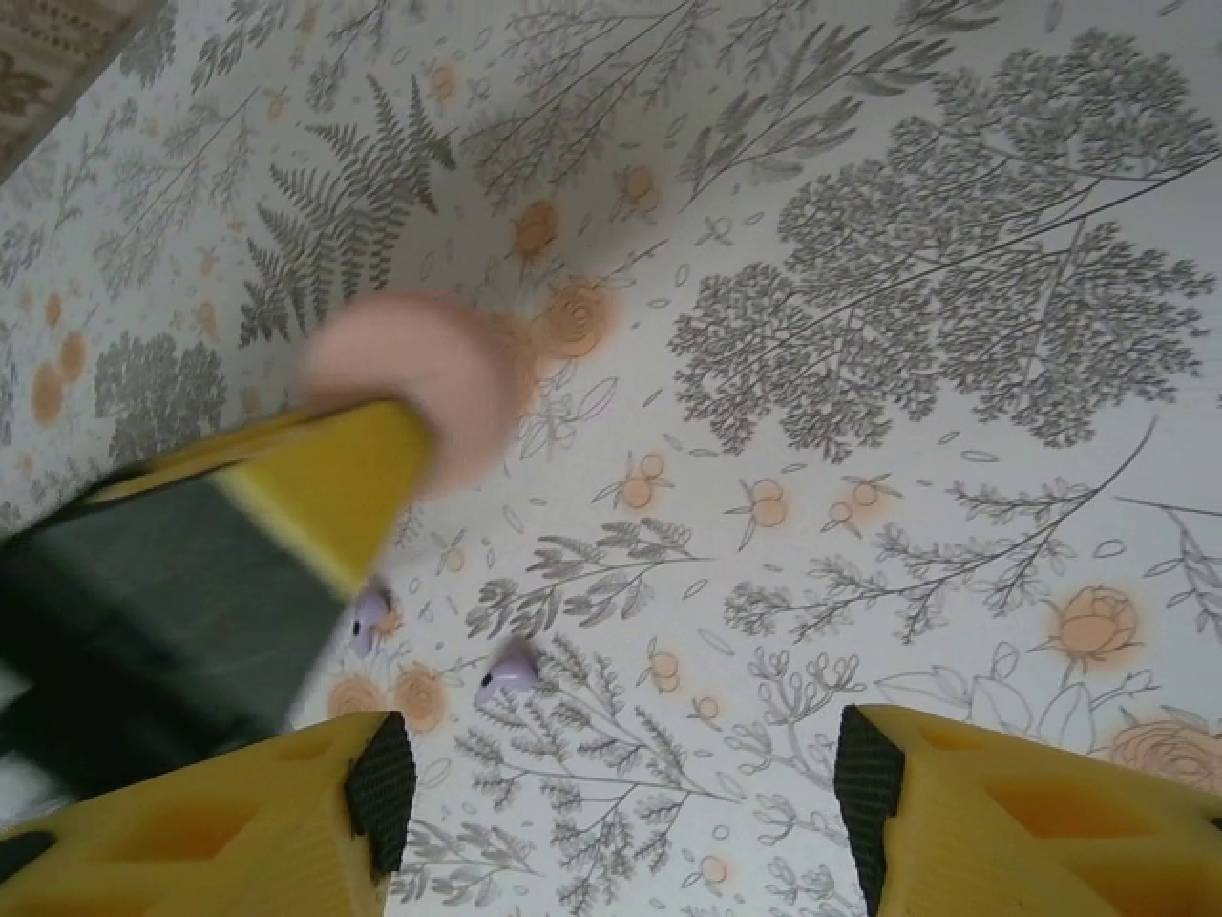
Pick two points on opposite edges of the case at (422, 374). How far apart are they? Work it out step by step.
Physical size ≈ 4.8 cm
Opposite edges: (339, 314), (511, 440)
Size in pixels = √((511 − 339)² + (440 − 314)²) = 213 px
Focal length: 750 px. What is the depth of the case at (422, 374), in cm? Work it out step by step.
Depth = focal length × physical size / size in pixels = 750 × 4.8 / 213 = 16.9 cm
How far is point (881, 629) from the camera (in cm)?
22.1
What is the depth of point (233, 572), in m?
0.14
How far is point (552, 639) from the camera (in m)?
0.28
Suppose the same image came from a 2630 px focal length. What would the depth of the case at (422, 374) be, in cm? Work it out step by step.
Depth = focal length × physical size / size in pixels = 2630 × 4.8 / 213 = 59.3 cm
